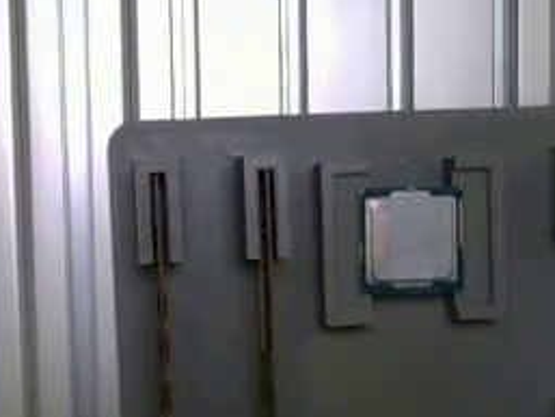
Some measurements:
Estimate the real-world distance between the square silver processor chip near column 411, row 240 and pixel column 370, row 173. Answer in centimeters.
Answer: 2.7 centimeters
Distance of the square silver processor chip near column 411, row 240 from the lens?
Options: 30.4 centimeters | 17.0 centimeters
Answer: 30.4 centimeters
If I'm looking through this camera, how far away is pixel column 530, row 191?
Options: 32.1 centimeters | 68.3 centimeters
Answer: 32.1 centimeters
Is it more than 70 centimeters from the camera to pixel column 137, row 18?
Options: No | Yes
Answer: No
